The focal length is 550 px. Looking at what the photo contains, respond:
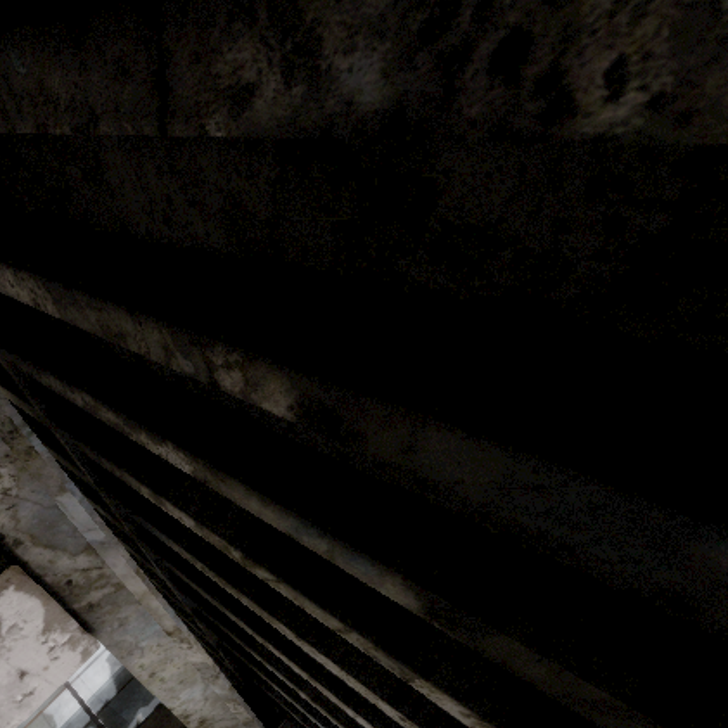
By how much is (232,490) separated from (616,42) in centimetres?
141

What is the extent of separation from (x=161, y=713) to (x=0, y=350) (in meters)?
4.25

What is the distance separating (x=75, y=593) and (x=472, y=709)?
2340mm

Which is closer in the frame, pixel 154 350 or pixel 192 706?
pixel 154 350

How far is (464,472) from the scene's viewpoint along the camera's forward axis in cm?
82

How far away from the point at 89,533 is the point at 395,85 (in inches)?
109

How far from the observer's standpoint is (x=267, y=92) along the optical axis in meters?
0.65

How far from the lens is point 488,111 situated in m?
0.51

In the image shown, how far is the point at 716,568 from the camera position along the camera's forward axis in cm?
62

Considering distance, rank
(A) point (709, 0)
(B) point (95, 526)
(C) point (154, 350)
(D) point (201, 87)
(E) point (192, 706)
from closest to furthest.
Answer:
(A) point (709, 0)
(D) point (201, 87)
(C) point (154, 350)
(B) point (95, 526)
(E) point (192, 706)

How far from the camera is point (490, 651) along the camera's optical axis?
1.11 metres

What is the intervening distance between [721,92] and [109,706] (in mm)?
20594

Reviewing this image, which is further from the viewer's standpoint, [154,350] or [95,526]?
[95,526]

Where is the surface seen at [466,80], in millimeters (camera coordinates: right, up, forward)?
(85, 235, 504)

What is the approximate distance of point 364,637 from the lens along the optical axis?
1.61m

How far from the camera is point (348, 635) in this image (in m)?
1.70

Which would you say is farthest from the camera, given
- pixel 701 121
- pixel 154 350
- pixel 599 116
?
pixel 154 350

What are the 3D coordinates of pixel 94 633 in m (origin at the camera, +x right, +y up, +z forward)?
(-1.56, -1.56, 2.96)

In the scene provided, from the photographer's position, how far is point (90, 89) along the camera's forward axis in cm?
86

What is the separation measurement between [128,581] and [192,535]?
616mm

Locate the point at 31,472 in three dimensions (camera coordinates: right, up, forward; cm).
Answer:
(-150, -50, 239)

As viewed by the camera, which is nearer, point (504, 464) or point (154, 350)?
point (504, 464)

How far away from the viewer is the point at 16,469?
236 cm
